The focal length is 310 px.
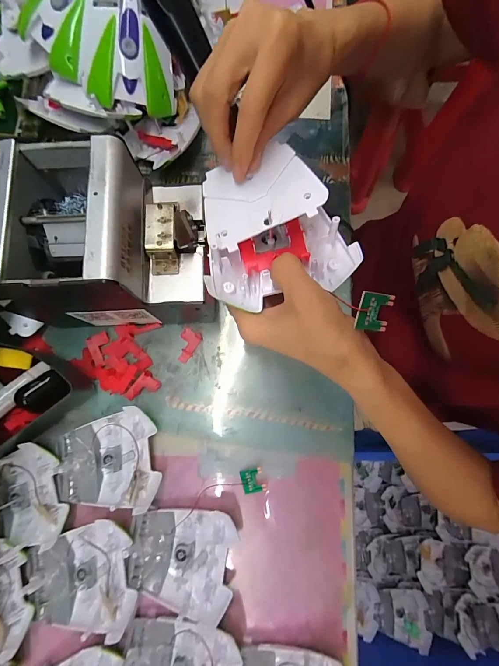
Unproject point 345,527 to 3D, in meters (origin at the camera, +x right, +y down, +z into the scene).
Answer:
(0.101, 0.205, 0.331)

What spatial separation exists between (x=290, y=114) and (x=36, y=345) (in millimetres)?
351

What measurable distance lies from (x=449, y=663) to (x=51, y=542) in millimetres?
783

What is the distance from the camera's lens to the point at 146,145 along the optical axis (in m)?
0.398

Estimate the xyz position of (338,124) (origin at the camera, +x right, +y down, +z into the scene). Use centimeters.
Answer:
(11.7, -27.4, 41.4)

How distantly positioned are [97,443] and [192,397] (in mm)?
111

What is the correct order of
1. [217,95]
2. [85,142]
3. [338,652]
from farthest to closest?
[338,652], [85,142], [217,95]

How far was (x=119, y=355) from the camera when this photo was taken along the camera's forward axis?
0.361 m

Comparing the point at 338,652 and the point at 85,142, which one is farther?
the point at 338,652

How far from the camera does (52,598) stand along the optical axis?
31.2 cm

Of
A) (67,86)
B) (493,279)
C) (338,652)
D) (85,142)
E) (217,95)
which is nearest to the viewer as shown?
(217,95)

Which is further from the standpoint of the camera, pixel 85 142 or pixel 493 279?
pixel 85 142

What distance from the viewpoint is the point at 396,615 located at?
680mm

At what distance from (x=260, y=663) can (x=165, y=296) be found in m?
0.378

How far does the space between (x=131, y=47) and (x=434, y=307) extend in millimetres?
408

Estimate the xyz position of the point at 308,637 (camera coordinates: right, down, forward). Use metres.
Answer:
(0.057, 0.299, 0.308)

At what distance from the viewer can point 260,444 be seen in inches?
13.56

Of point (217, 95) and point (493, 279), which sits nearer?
point (217, 95)

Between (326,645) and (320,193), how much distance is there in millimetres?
407

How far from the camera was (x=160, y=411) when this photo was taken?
35.1 cm

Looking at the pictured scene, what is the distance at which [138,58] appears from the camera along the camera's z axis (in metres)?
0.337

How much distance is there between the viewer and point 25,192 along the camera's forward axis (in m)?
0.296

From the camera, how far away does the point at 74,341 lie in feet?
1.196
